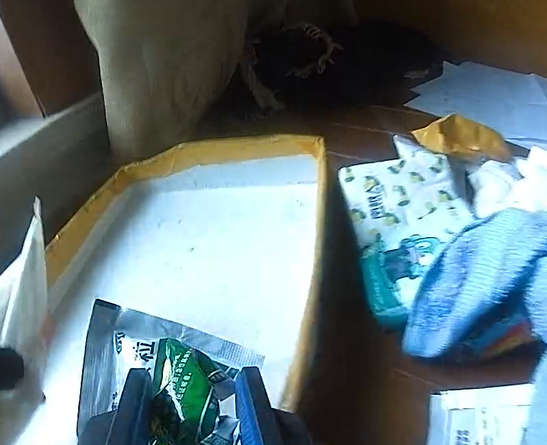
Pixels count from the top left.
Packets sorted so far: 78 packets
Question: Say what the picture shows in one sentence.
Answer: It shows a gripper with a shiny green wrapper at an open white container, with assorted packets and a cloth on the brown surface beside it.

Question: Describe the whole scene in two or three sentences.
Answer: A dark gripper holds a shiny green wrapper over a white tray or box with a worn yellowish-brown rim, where a silvery packet also lies. To the right, on a dark brown surface, are a patterned white and teal packet, a blue cloth and other packaging. A beige sack-like item and a dark bundle sit at the back, near some white paper.

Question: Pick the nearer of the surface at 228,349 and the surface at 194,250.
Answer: surface at 228,349

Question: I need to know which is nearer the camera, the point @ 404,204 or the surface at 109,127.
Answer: point @ 404,204

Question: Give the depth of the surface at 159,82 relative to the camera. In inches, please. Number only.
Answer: 13.6

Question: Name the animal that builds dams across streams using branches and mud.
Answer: The beaver builds dams from branches and mud.

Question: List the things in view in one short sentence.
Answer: There is a gripper, a green wrapper, silvery packets, a white tray or box, a patterned packet, a blue cloth, white paper and a beige sack-like item.

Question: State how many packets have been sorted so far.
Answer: 78 packets

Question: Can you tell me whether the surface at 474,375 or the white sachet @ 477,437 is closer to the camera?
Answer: white sachet @ 477,437

